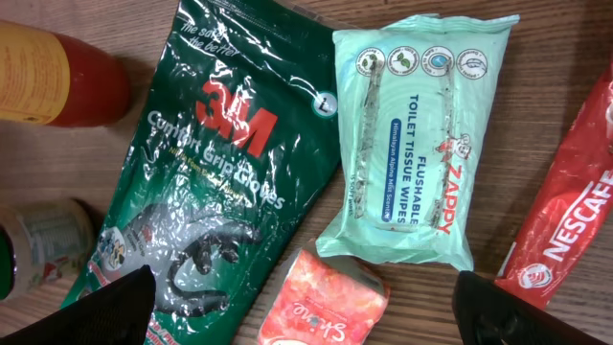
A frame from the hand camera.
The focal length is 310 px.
To grasp the pale green soft tissue packet at (x=418, y=67), the jaws have to slide right.
To grasp the green pouch at (x=233, y=158), the jaws have to slide left.
In the camera picture, the vertical way to aim at the pale green soft tissue packet at (x=418, y=67) is up.
The along-axis distance from the fingertips to the green pouch at (x=233, y=158) works out to 109 millimetres.
